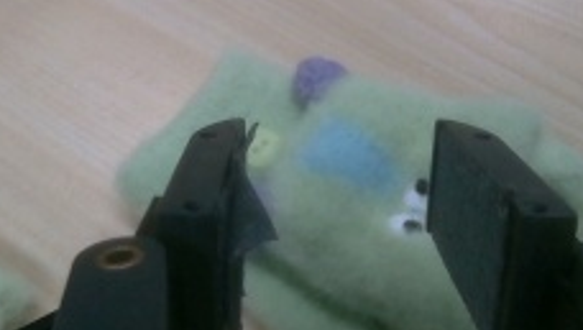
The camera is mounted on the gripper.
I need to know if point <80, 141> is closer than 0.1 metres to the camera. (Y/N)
N

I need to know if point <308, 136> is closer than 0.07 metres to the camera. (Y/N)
N

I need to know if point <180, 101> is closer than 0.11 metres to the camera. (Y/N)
N

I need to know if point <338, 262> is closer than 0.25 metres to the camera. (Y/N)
Y

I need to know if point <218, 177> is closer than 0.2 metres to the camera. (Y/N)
Y

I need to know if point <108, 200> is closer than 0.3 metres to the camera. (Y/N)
Y

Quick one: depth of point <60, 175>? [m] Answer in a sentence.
I'd say 0.166 metres.

